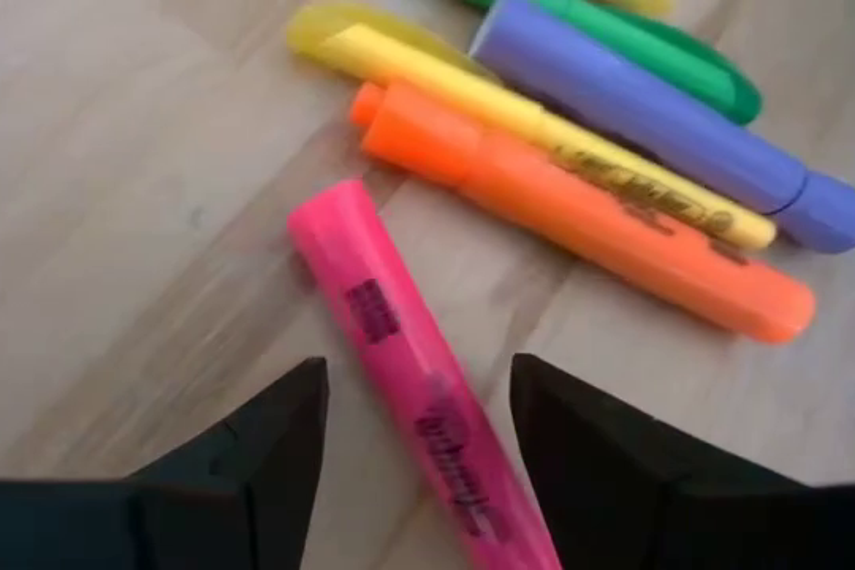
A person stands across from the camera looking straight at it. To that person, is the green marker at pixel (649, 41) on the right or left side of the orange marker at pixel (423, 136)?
Left.
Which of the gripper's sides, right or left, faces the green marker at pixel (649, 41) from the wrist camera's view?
Right.
